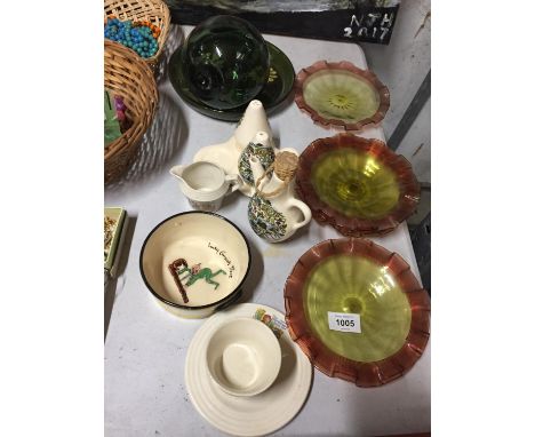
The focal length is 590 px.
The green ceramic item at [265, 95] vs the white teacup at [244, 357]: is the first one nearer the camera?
no
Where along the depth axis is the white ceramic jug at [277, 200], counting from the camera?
approximately 82.0 cm
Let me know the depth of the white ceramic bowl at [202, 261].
approximately 86.3 cm
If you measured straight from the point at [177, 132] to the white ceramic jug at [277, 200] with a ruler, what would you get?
approximately 27.9 cm
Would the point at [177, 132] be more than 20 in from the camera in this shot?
yes
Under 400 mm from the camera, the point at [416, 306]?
no
